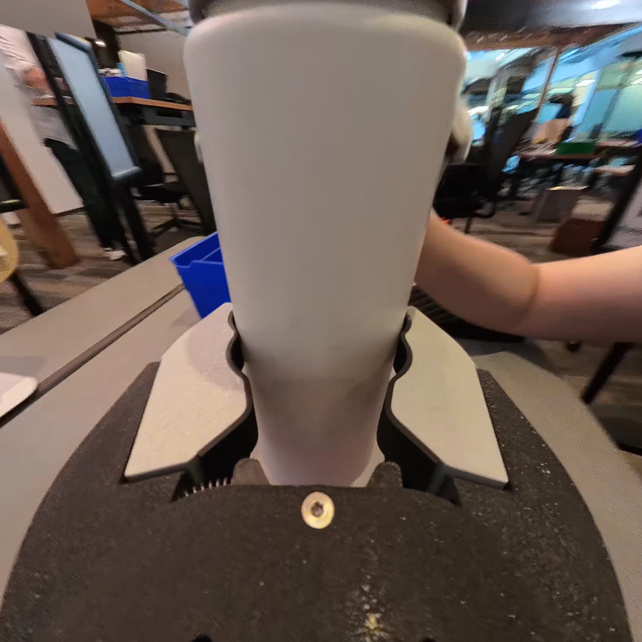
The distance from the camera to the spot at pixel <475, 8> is 4.026 m.
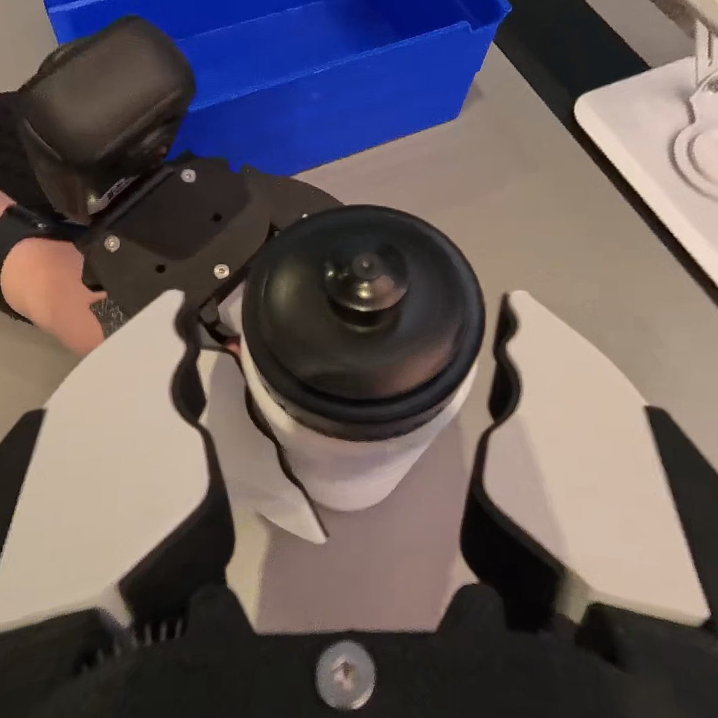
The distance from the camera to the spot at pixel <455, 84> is 0.378 m.
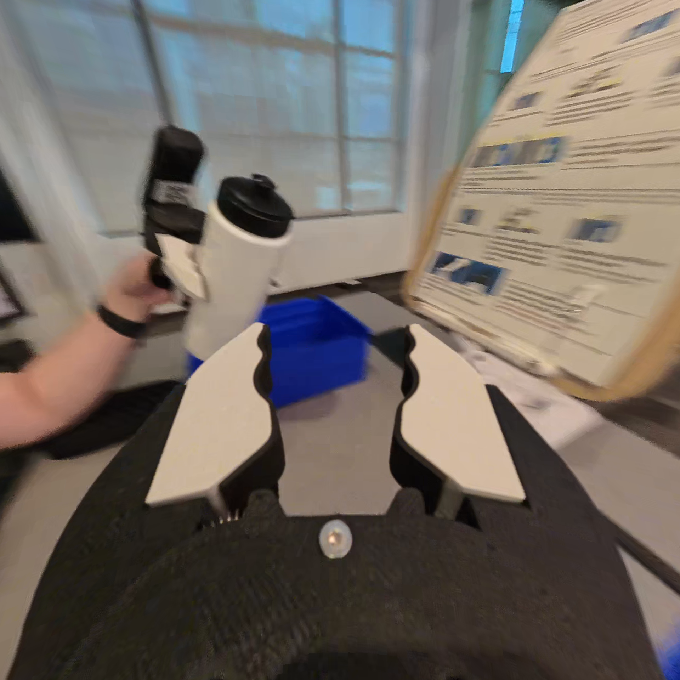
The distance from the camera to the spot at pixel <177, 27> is 2.069 m.
